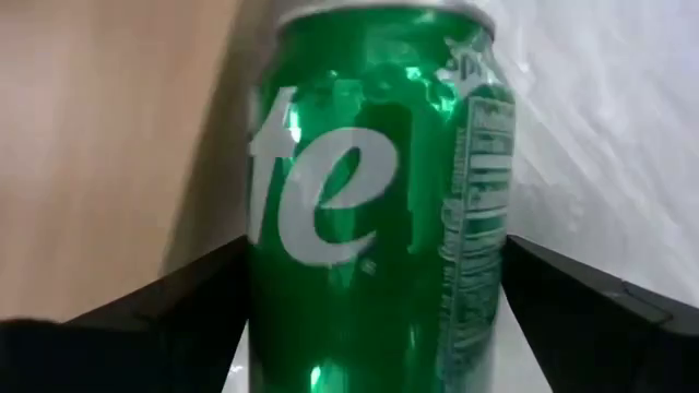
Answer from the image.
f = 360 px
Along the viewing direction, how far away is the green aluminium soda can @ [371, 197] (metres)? 0.069 metres
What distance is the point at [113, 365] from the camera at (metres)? 0.048 metres
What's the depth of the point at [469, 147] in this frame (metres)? 0.073 metres
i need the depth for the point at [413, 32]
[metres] 0.069 metres
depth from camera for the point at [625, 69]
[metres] 0.111 metres
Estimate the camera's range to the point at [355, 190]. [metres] 0.069 metres
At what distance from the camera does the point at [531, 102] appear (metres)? 0.119 metres
